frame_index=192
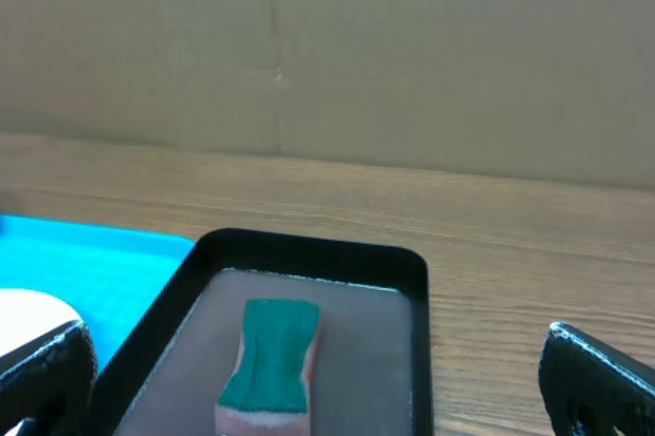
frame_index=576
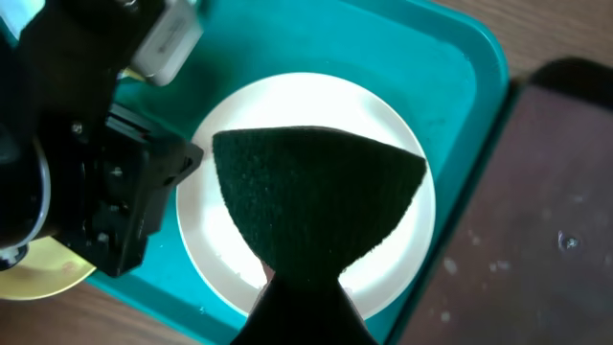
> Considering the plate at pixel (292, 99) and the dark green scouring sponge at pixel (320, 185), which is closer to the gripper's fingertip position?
The dark green scouring sponge
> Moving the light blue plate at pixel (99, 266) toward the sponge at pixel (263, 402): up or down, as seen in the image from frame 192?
Down
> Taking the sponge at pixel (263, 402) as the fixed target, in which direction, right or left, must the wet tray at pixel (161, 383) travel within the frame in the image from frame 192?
Right
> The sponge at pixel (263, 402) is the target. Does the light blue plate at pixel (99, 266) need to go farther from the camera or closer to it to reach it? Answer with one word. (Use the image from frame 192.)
Closer
